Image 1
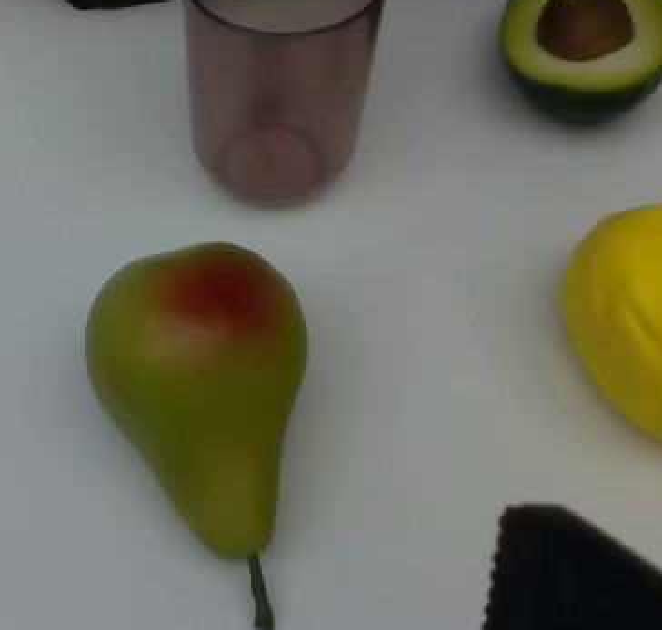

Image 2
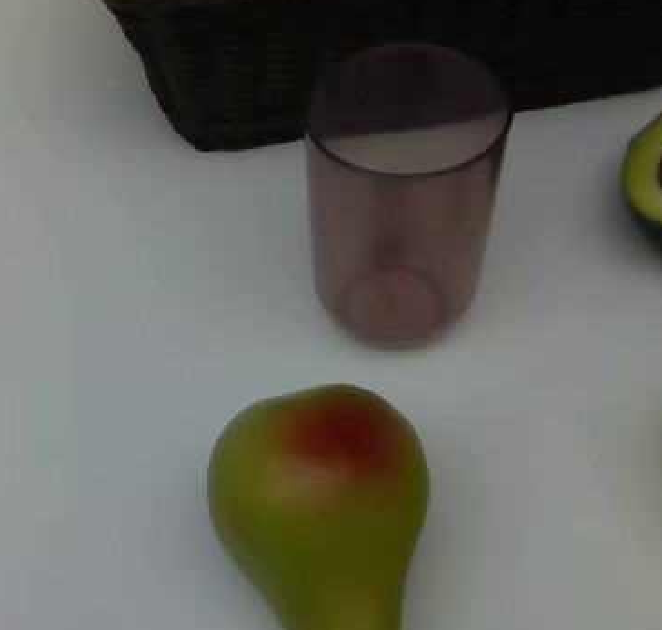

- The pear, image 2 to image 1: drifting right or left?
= left
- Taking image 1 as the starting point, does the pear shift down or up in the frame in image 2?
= down
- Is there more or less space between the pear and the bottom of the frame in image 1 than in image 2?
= more
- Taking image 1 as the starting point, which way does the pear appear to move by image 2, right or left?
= right
